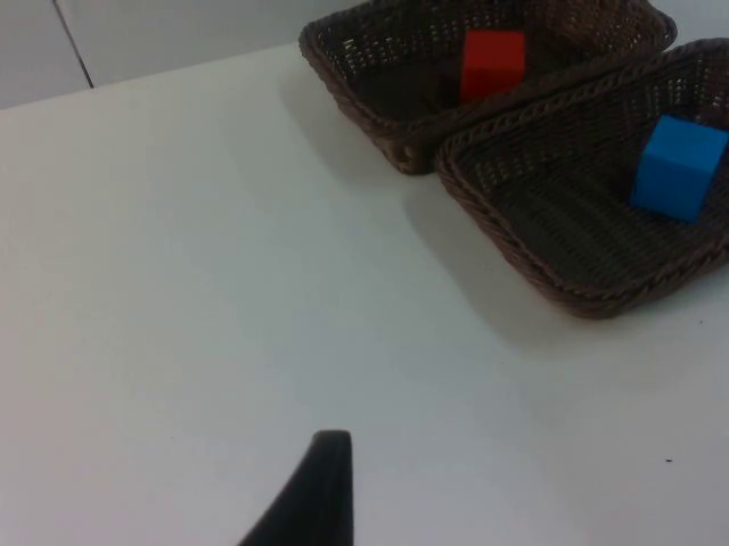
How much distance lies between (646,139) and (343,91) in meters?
0.253

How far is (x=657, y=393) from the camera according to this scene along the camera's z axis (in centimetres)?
44.5

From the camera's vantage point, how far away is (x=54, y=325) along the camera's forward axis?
519mm

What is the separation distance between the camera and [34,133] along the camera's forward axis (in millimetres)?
679

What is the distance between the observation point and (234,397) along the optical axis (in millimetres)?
467

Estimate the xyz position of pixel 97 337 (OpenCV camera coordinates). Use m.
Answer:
(-0.197, 0.037, 0.509)

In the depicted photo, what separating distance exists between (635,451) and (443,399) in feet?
0.386

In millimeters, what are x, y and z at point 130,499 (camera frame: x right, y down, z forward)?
(-144, 129, 425)

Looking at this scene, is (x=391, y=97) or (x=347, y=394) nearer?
(x=347, y=394)

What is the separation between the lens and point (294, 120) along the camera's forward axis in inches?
26.11

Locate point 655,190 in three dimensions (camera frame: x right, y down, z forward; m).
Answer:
(0.209, -0.070, 0.515)

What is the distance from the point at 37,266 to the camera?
560 millimetres

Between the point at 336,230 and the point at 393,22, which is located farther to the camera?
the point at 393,22

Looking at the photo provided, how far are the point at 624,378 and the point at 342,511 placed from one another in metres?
0.381

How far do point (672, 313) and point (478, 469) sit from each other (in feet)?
0.594

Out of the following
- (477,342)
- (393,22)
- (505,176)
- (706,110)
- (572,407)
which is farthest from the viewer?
(393,22)

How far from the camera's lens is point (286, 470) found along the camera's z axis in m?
0.430

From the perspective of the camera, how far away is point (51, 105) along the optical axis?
0.708 metres

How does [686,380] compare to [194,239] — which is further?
[194,239]

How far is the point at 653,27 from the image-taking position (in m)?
0.603

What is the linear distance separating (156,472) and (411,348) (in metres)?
0.182

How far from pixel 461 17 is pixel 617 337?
368 mm

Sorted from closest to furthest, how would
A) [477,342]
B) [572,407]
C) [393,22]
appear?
[572,407] < [477,342] < [393,22]
